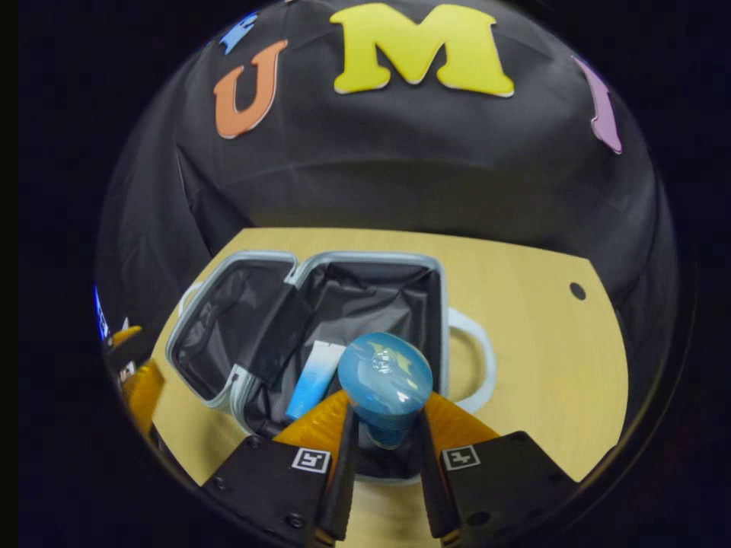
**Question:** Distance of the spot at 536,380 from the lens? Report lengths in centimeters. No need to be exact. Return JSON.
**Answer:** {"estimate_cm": 26}

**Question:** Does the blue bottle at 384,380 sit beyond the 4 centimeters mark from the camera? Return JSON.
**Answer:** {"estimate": true}

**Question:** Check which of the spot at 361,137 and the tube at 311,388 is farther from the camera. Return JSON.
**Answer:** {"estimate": "spot at 361,137"}

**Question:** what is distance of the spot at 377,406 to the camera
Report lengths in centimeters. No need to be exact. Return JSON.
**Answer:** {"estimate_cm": 9}

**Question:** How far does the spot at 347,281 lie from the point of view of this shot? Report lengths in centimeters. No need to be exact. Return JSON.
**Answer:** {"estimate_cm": 45}

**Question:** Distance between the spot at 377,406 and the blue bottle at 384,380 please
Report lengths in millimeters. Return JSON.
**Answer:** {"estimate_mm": 13}

